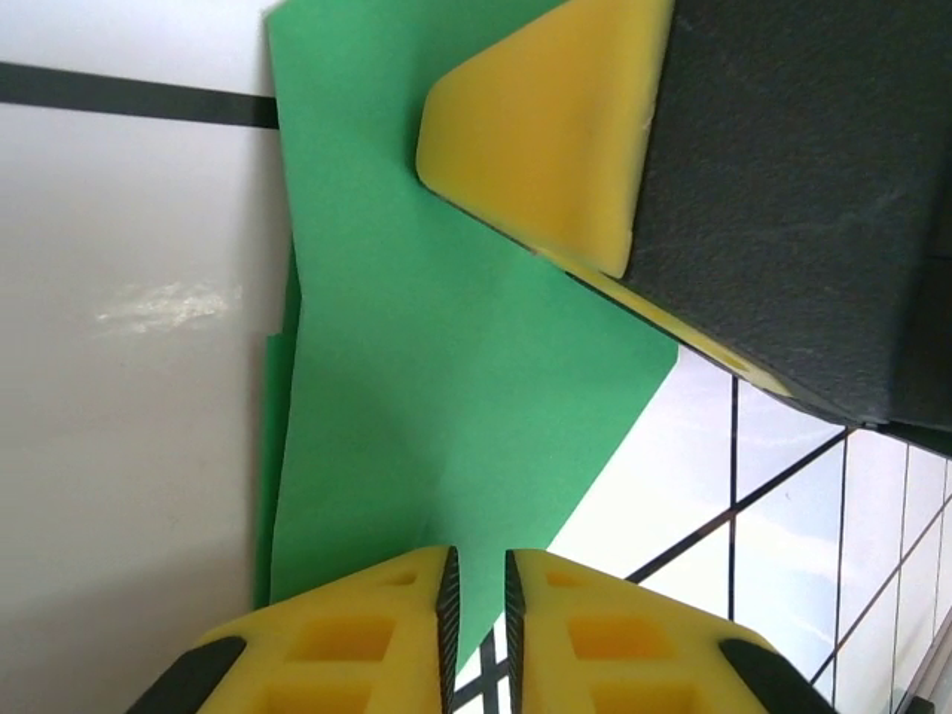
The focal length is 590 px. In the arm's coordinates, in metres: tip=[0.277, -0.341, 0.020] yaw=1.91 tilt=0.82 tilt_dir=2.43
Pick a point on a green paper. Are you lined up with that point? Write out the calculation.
Green paper: at (470, 386)
Where the gripper would land if it went straight down: (439, 554)
Error right in the picture: about 0.006 m
Error up in the picture: about 0.029 m
Picture right, in the arm's axes = (cos(yaw), sin(yaw)) = (cos(1.91), sin(1.91)) = (-0.333, 0.943)
Picture up, in the arm's axes = (-sin(yaw), cos(yaw)) = (-0.943, -0.333)
Move = error right * picture right + error up * picture up = 0.006 * (-0.333, 0.943) + 0.029 * (-0.943, -0.333) = (-0.029, -0.004) m
Target = tip + move = (0.277, -0.341) + (-0.029, -0.004) = (0.248, -0.345) m
Length of the move = sqrt((-0.029)^2 + (-0.004)^2) = 0.029 m
Lined up (within 0.02 m)? 0.029 >= 0.02, so no
